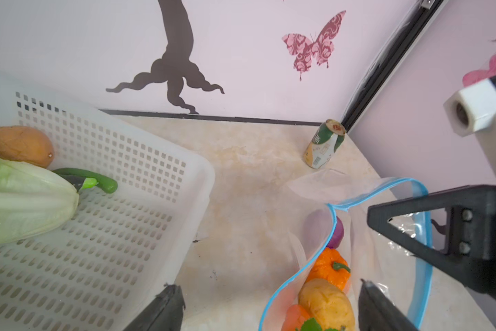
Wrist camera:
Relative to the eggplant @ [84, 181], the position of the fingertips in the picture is lower.
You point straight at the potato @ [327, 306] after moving 7.5 cm to the right and 18.0 cm down.
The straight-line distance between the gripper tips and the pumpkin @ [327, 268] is 31.1 cm.
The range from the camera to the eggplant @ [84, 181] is 33.7 cm.
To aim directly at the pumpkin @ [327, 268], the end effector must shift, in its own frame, down.
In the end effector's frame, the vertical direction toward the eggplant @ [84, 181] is down.
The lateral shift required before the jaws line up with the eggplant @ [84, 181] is 26.6 cm to the left.
